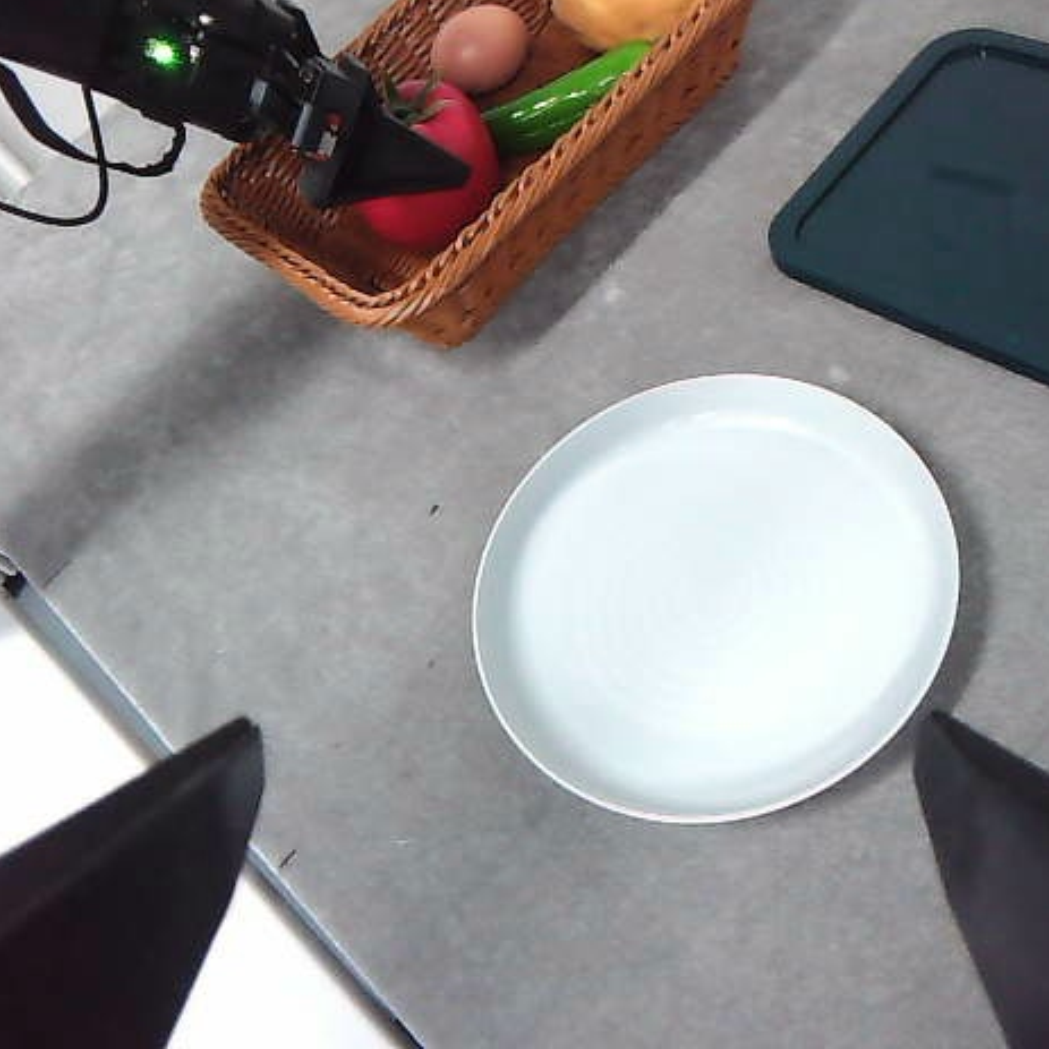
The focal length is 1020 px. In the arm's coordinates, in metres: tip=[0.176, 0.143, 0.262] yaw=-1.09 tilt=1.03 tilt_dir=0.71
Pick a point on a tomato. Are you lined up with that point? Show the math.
Tomato: at (431, 218)
Spot straight below the gripper: (867, 1042)
Offset right in the image ~ -0.149 m
Offset up in the image ~ 0.362 m
Image right, in the arm's axes = (cos(yaw), sin(yaw)) = (cos(-1.09), sin(-1.09)) = (0.462, -0.887)
Image up, in the arm's axes = (-sin(yaw), cos(yaw)) = (0.887, 0.462)
Move = offset right * image right + offset up * image up = -0.149 * (0.462, -0.887) + 0.362 * (0.887, 0.462) = (0.252, 0.299) m
Goal = tip + move = (0.176, 0.143) + (0.252, 0.299) = (0.428, 0.442) m
Distance to move = sqrt(0.252**2 + 0.299**2) = 0.391 m
Lined up (within 0.02 m)? 0.391 >= 0.02, so no
